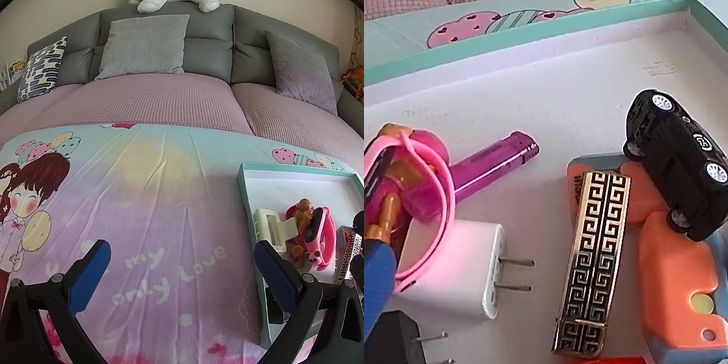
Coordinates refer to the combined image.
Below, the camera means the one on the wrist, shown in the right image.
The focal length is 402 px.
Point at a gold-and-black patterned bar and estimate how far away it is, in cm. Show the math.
Pixel: (593, 259)
Edges: (570, 260), (619, 267)
Size in pixels = √((619 - 570)² + (267 - 260)²) = 49 px
Actual size ≈ 2.0 cm
Distance from the camera = focal length · actual size / size in pixels = 402 · 2.0 / 49 = 16.4 cm
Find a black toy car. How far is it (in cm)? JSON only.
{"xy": [684, 164], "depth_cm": 16.3}
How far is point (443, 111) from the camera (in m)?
0.254
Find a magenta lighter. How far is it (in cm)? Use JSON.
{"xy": [496, 164], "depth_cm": 20.3}
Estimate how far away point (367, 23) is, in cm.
34.1
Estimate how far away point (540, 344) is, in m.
0.158
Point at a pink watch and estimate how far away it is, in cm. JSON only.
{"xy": [395, 187], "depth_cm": 17.5}
